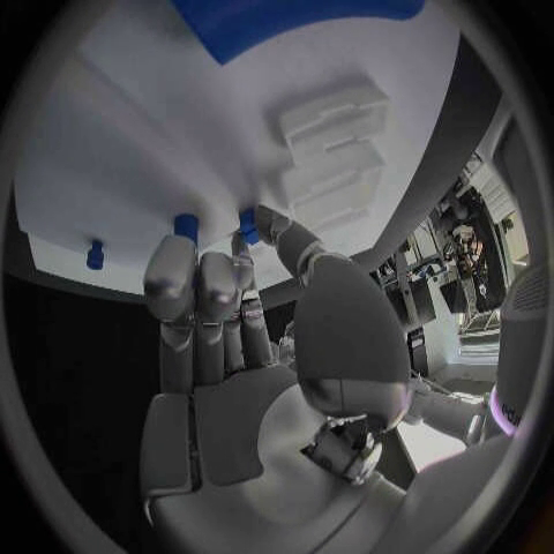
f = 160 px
Q: Does the spot at 211,151 appear deeper in the image than the spot at 260,256? Answer yes or no.
A: no
Q: Does the spot at 201,229 appear deeper in the image than the spot at 157,133? Answer yes or no.
A: yes
Q: Does the spot at 384,197 appear deeper in the image than the spot at 247,161? Answer yes or no.
A: yes
Q: the depth at the spot at 244,224? In cm, please. Number only.
A: 10.8
Q: Checking: how far is the spot at 384,197 from the spot at 157,133? In cm, please. Number only.
A: 19.6
Q: Between the spot at 211,151 and the spot at 260,256, how far is it? In cm, please. Number only.
A: 13.7
Q: Let me check the distance from the spot at 201,229 to the spot at 247,161. In cm, please. Number only.
A: 5.8
